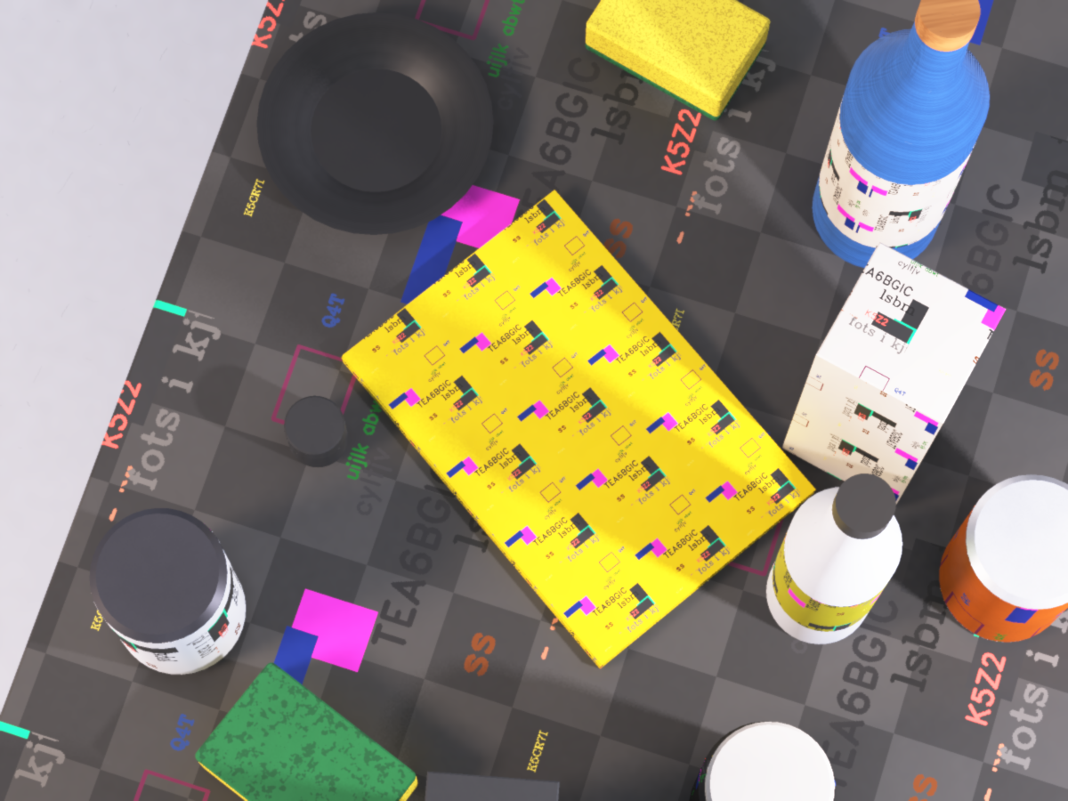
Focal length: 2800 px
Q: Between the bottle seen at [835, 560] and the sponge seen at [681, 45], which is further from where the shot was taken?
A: the sponge
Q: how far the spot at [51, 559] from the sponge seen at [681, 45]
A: approx. 94cm
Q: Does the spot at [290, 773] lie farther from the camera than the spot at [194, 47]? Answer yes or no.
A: no
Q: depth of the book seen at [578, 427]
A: approx. 162cm
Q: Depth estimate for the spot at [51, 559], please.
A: approx. 238cm
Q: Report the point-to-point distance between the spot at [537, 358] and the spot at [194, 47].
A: approx. 96cm
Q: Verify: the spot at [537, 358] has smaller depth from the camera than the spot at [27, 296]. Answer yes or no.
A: yes
